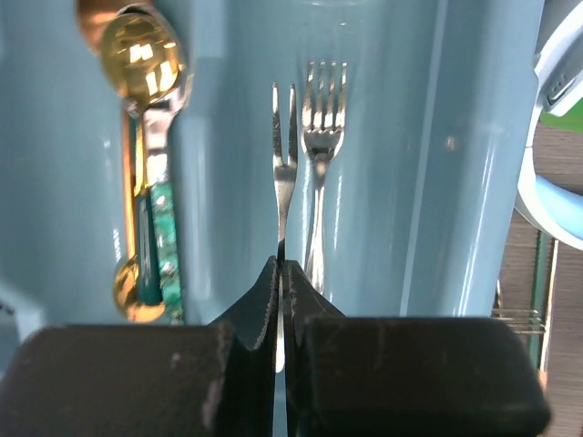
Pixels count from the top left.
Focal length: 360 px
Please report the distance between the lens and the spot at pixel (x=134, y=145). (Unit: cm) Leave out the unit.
22.8
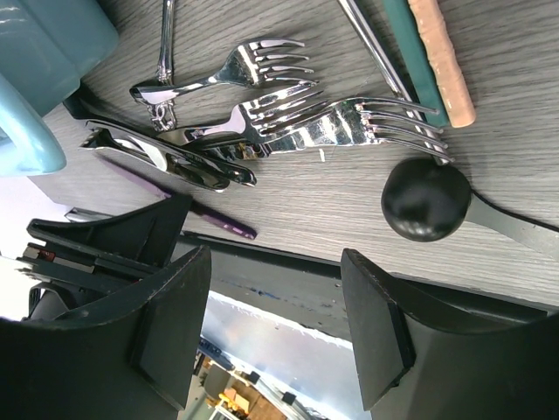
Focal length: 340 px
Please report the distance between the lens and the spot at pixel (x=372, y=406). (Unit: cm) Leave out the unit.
9.7
